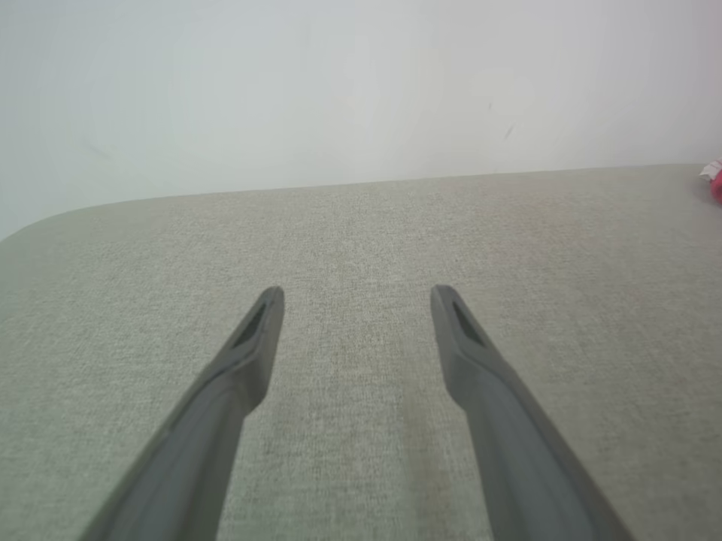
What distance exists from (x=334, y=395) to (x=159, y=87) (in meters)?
0.520

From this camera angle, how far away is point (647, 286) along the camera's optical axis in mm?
210

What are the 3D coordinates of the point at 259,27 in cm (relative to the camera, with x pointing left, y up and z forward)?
(12.8, 30.8, 46.4)

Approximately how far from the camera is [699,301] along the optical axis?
198 millimetres

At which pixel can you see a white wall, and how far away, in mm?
(325, 74), 497 mm

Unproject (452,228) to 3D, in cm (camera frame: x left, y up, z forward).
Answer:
(-6.9, 3.1, 27.6)

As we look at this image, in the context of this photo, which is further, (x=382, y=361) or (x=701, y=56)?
(x=701, y=56)

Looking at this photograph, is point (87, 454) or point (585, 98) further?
point (585, 98)

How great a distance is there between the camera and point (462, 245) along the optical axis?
0.839 feet

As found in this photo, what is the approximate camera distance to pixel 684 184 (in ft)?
1.091

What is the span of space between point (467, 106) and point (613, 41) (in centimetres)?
20.6

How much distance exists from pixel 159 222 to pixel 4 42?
393 mm

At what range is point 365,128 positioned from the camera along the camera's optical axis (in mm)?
536

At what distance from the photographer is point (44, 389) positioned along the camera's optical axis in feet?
0.583

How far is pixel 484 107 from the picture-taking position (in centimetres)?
53.0

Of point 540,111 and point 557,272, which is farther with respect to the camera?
point 540,111

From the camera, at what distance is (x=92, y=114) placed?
1.653 ft

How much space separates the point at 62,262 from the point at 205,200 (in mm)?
140
